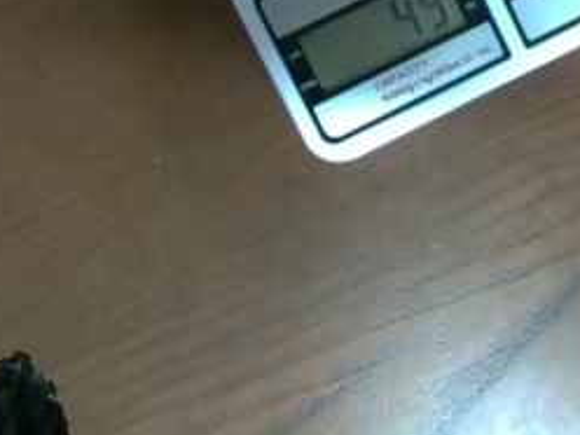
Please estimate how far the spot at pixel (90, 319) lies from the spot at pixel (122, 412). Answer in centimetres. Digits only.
3.3
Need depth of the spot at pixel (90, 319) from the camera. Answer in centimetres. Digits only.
27.4
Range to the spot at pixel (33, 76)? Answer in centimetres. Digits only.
27.3
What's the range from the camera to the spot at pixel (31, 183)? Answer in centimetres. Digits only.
27.5
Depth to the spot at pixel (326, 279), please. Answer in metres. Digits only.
0.265
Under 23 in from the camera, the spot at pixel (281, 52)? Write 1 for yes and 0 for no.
1
